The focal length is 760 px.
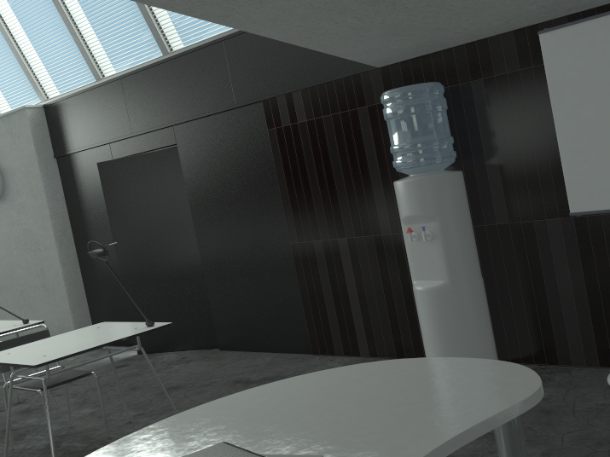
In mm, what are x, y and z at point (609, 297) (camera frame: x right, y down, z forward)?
(1697, 388, 4340)

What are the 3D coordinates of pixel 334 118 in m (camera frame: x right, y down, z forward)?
(0.21, -0.77, 5.31)

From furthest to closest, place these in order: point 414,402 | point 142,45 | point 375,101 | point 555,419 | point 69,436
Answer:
point 142,45
point 375,101
point 69,436
point 555,419
point 414,402

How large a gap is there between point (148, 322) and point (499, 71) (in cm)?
251

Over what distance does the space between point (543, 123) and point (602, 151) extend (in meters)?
0.62

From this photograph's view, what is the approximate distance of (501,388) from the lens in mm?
1910

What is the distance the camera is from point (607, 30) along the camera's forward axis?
373cm

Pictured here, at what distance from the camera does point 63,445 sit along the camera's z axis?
4.49 meters

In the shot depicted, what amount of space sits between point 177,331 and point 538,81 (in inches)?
152

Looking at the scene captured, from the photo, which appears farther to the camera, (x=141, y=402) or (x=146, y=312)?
(x=146, y=312)

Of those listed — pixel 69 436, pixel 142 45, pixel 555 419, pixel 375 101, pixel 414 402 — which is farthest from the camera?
pixel 142 45

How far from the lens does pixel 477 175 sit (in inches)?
185

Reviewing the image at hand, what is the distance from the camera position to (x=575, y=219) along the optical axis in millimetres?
4375

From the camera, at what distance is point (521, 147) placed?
14.8ft

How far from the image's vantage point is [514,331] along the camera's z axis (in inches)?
187

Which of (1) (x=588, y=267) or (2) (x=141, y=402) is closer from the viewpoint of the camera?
(1) (x=588, y=267)

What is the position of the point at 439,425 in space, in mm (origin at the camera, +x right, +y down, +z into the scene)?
(299, 440, 1707)

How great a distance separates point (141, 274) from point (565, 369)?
3787 millimetres

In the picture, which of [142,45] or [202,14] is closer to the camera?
[202,14]

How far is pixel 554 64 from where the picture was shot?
3929mm

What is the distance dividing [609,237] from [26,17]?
552 cm

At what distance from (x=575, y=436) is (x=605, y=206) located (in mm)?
1145

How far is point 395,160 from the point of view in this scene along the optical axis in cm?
456
